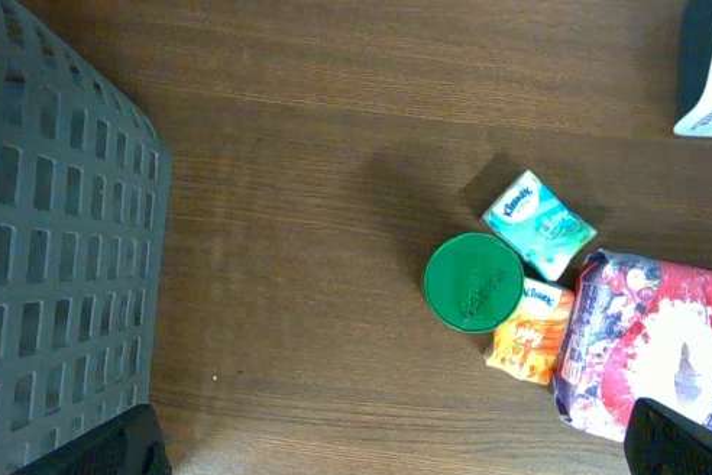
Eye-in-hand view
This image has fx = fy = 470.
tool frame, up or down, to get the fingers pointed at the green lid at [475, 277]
Down

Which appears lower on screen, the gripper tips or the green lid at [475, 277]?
The gripper tips

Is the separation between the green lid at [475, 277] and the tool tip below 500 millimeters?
Yes

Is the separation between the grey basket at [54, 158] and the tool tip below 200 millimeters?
No

